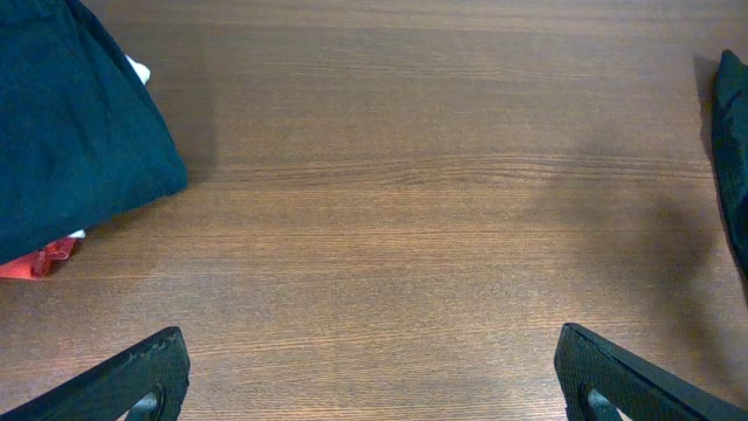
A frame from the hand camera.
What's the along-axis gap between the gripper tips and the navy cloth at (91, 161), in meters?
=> 0.240 m
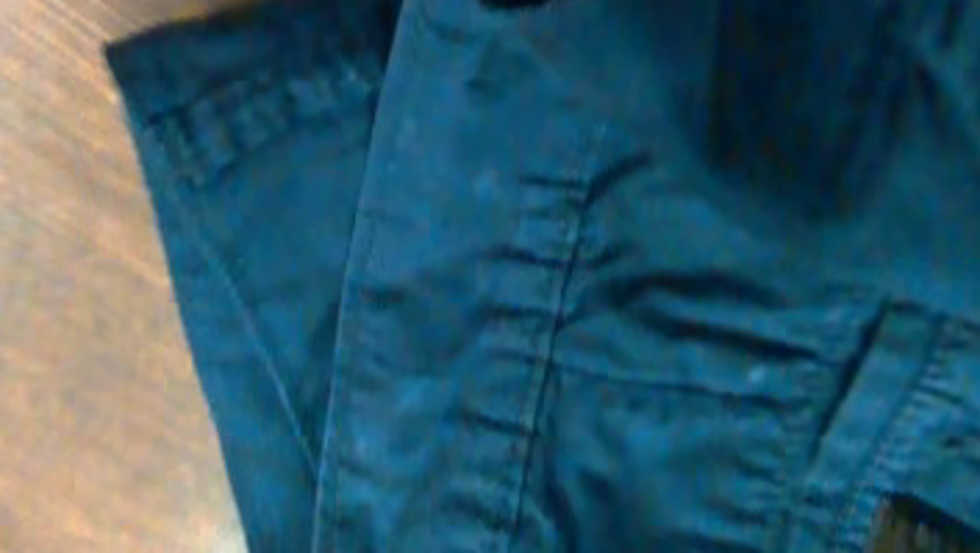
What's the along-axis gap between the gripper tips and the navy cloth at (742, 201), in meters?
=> 0.096 m
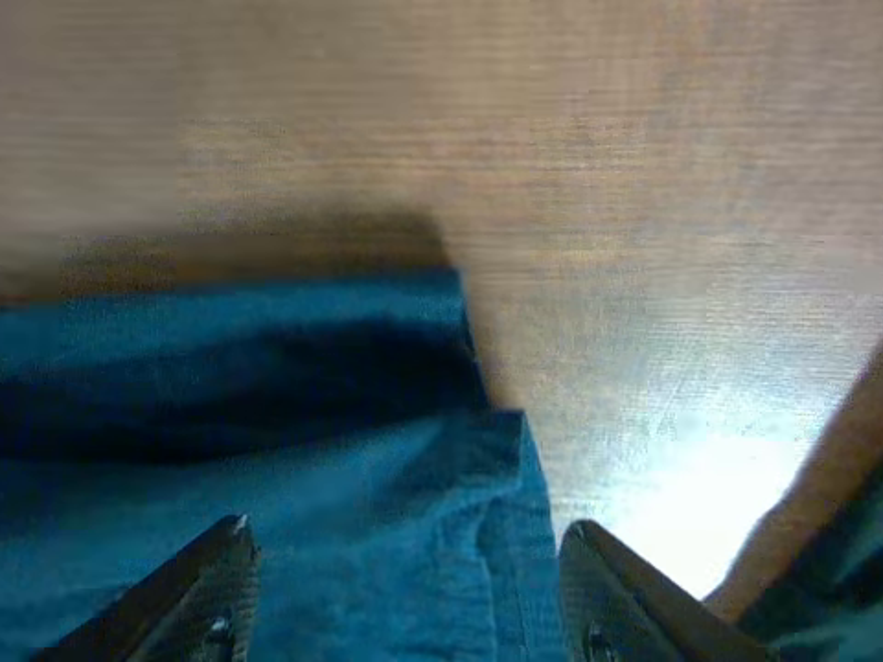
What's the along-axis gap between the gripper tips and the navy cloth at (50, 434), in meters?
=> 0.090 m
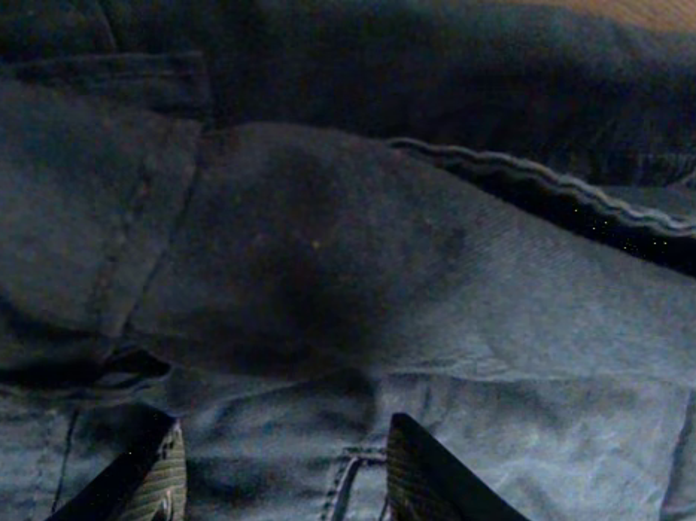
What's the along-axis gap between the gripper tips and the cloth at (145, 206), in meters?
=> 0.006 m
